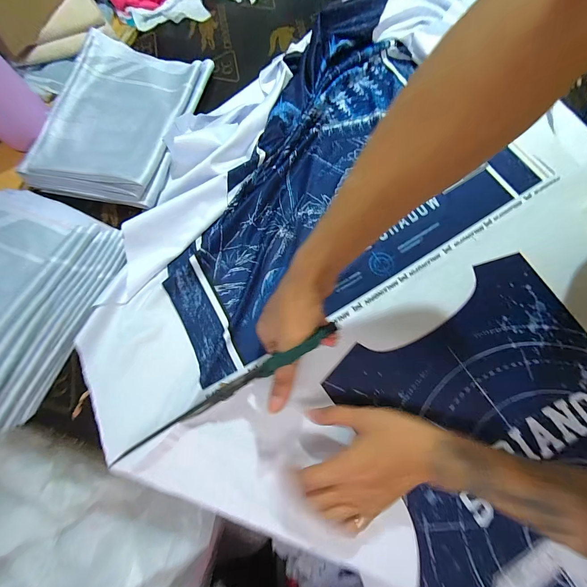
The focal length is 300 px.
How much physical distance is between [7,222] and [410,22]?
0.73 m

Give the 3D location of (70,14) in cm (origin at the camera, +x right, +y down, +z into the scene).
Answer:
(-36.2, -45.4, 48.4)

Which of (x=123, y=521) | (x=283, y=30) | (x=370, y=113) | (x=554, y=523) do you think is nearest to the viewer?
(x=554, y=523)

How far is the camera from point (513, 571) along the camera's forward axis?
1.093ft

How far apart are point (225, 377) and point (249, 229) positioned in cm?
21.6

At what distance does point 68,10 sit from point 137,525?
808 millimetres

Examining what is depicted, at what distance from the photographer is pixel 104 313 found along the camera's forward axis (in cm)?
40.7

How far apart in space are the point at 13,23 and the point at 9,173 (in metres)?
0.21

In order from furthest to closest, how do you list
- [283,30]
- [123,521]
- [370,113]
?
[283,30], [370,113], [123,521]

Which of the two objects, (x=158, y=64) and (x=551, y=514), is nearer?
(x=551, y=514)

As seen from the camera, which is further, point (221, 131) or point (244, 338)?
point (221, 131)

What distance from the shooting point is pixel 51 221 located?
0.42 m

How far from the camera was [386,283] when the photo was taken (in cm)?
42.9

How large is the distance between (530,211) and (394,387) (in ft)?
1.12

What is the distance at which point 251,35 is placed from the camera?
0.58 metres

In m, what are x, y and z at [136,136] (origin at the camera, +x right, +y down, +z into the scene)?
(-0.241, -0.241, 0.457)

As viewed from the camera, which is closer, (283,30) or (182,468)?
(182,468)

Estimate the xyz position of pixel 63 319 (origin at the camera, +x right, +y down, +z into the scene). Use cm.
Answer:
(-29.5, 3.3, 38.3)

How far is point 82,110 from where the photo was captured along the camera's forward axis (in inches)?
18.52

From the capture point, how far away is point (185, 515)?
438 mm

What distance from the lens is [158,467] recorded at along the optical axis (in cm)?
36.1

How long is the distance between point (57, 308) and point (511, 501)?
1.723ft

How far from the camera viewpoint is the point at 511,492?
254 mm
